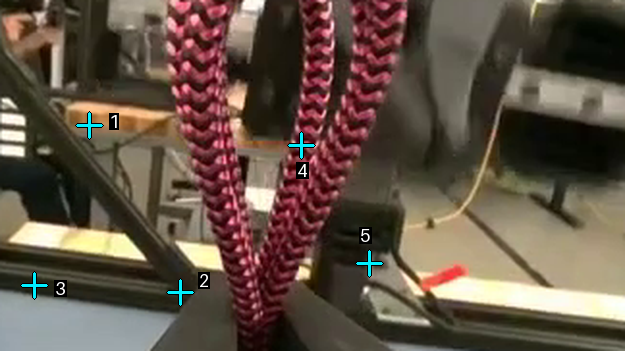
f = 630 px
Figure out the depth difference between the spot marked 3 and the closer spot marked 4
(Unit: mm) Around 449 millimetres, I think.
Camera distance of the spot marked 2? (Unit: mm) 559 millimetres, roughly.
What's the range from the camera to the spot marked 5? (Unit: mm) About 586 millimetres.
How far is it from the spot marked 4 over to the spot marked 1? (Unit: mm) Roughly 1466 millimetres in a straight line.
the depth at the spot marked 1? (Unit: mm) Its depth is about 1449 millimetres.
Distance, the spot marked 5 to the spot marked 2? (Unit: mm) Best guess: 174 millimetres.
